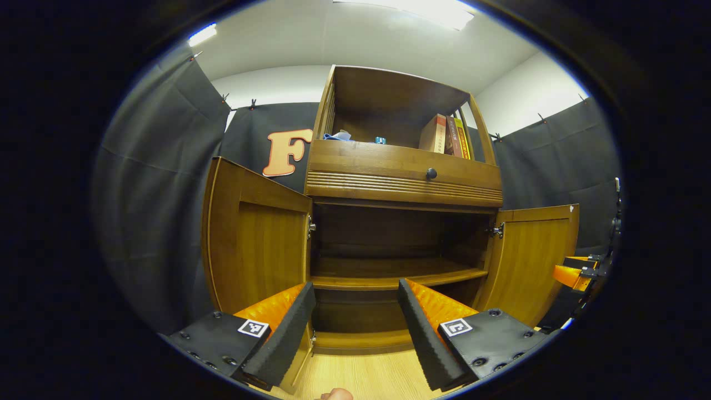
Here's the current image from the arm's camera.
the point at 445,86 distance to camera	535 mm.
camera depth of the point at 454,146	575 mm.
distance from camera to the point at 357,95	696 mm.
the point at 407,297 distance from lens	115 mm.
camera-to-point at 355,165 distance	394 mm.
camera proximity the point at 239,129 vs the point at 374,86	The point at 374,86.
